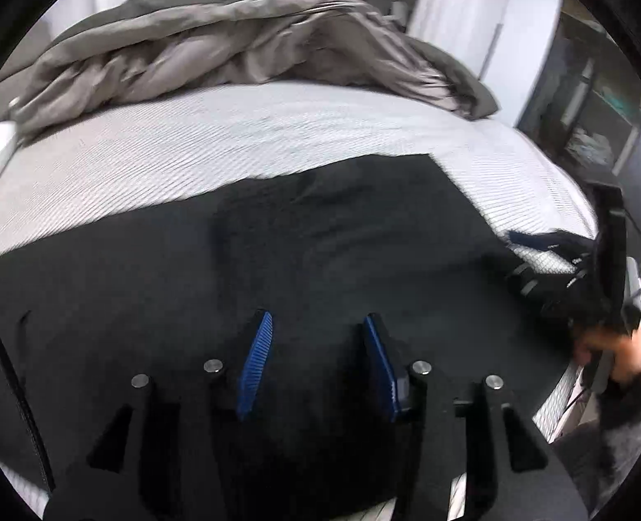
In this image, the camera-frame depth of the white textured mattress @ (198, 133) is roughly 304 mm.
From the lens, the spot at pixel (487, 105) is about 703 mm away.
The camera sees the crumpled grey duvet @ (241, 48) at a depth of 394 mm.
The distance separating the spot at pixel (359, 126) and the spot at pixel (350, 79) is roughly 345 mm.
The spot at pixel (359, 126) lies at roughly 399 mm from the camera.
